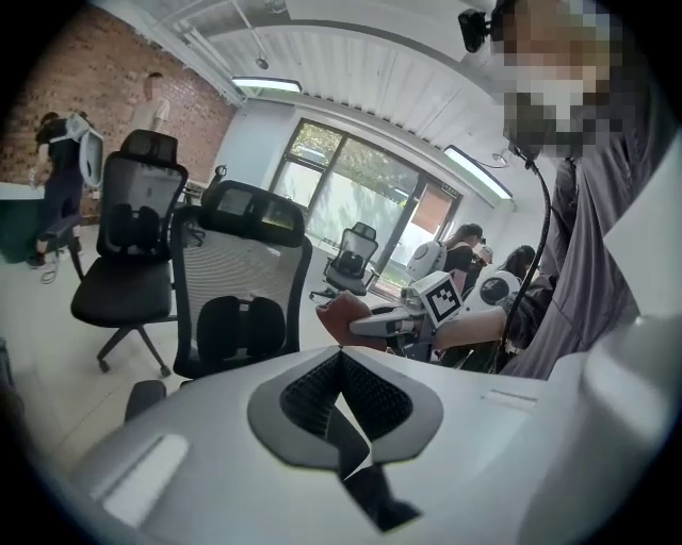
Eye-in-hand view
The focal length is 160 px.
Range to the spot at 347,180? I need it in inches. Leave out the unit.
109.9

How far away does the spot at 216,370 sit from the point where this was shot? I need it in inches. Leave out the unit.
16.6

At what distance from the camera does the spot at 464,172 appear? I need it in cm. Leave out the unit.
218.2

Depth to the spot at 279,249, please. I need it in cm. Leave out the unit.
58.8

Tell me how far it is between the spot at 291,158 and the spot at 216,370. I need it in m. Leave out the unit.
3.443

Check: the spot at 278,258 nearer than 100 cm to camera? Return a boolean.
true

